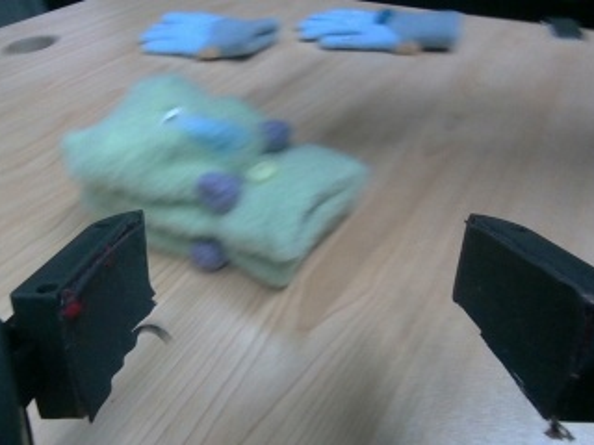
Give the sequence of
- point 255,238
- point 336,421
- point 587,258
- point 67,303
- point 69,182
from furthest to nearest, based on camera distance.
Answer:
1. point 69,182
2. point 587,258
3. point 255,238
4. point 336,421
5. point 67,303

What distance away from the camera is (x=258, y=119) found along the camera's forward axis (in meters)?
0.172

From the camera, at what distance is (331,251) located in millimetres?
174

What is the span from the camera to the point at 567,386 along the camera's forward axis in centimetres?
7.1

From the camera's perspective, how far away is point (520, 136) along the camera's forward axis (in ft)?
0.779

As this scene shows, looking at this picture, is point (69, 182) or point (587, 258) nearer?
point (587, 258)

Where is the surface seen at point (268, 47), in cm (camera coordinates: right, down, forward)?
(-2.5, -15.0, 34.4)

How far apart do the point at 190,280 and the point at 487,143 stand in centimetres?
17.8

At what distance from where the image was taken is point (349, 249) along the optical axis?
175 millimetres

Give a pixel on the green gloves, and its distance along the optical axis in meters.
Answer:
(216, 186), 0.147 meters

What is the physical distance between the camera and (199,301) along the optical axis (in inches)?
6.08

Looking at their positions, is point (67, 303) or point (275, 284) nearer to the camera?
point (67, 303)

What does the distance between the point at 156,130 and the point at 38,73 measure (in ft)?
0.827

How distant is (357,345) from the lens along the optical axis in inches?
5.57

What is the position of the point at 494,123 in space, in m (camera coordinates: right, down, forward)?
(0.117, -0.059, 0.249)

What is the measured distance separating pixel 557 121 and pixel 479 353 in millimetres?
176

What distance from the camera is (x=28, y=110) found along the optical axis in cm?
27.3

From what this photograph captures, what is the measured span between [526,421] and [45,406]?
0.129m
